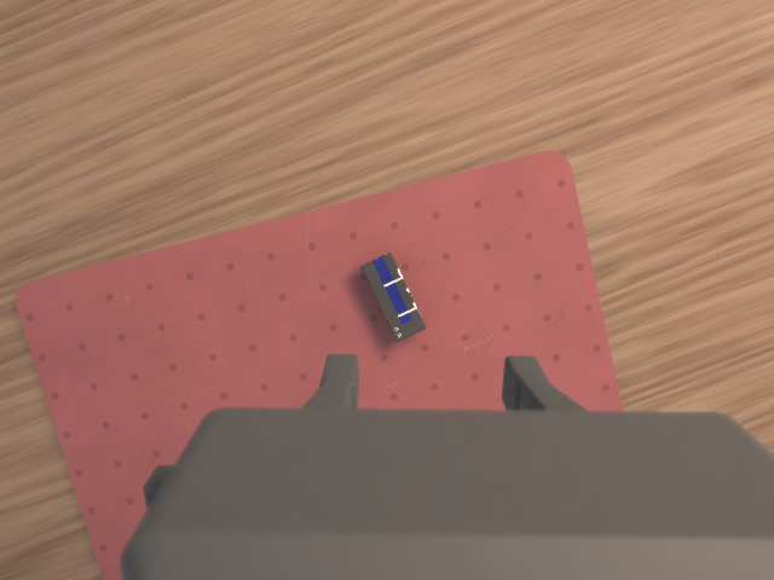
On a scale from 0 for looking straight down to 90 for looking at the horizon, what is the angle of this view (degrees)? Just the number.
6

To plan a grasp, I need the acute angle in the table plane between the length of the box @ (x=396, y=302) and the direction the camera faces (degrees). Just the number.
29

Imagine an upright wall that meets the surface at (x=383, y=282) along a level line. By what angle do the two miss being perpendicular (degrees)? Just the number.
0

